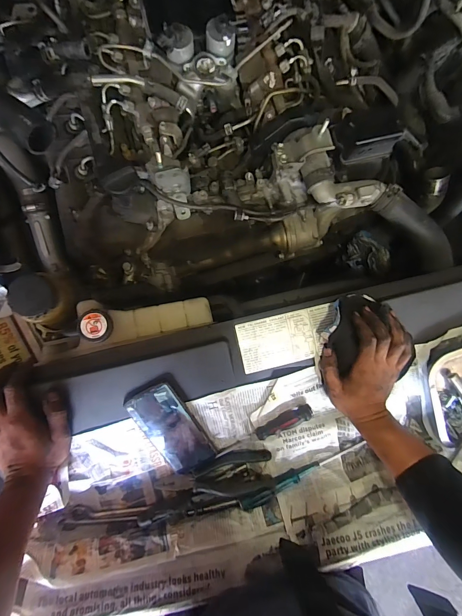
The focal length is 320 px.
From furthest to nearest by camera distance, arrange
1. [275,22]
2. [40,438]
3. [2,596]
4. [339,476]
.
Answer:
[275,22] → [339,476] → [40,438] → [2,596]

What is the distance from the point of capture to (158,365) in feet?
1.578

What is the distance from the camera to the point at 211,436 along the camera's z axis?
531mm

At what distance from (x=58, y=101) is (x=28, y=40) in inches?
4.45

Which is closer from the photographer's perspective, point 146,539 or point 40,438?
point 40,438

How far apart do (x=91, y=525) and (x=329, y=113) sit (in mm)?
848

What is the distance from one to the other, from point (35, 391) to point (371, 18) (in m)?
0.926

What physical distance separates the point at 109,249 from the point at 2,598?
505 mm

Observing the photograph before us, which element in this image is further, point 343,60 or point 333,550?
point 343,60

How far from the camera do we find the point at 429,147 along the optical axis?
0.755 metres

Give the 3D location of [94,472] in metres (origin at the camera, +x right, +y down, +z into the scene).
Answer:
(-0.221, 0.266, 0.521)

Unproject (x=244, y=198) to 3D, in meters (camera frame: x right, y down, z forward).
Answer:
(0.028, -0.218, 0.652)

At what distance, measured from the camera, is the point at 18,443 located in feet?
1.437

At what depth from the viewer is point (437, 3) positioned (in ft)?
1.971

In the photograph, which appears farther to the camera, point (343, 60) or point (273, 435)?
point (343, 60)

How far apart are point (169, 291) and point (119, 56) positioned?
17.79 inches

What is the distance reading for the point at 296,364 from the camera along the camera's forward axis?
51.5cm

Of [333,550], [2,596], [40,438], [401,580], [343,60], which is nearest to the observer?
[2,596]

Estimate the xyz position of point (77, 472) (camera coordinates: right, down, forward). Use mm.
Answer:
(-242, 259, 508)

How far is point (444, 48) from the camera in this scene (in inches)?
24.72

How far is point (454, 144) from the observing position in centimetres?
66.5

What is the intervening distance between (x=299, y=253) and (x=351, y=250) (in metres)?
0.204

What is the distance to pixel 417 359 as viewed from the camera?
1.790ft
